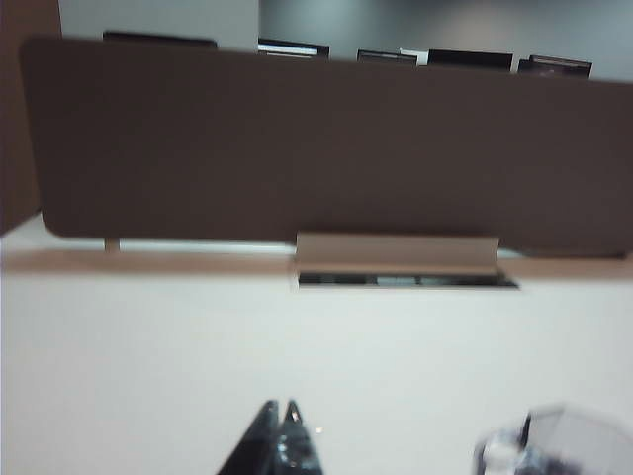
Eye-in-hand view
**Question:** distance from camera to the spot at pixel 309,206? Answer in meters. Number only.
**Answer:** 0.781

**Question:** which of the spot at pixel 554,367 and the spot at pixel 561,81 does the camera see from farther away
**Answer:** spot at pixel 561,81

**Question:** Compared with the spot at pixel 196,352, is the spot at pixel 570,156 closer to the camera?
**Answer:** No

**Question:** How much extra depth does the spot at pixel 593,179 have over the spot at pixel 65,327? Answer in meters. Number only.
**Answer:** 0.281

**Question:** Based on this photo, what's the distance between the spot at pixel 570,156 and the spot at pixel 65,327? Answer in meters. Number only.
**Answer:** 0.827

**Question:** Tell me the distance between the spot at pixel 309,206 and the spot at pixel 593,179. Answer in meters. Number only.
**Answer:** 0.522

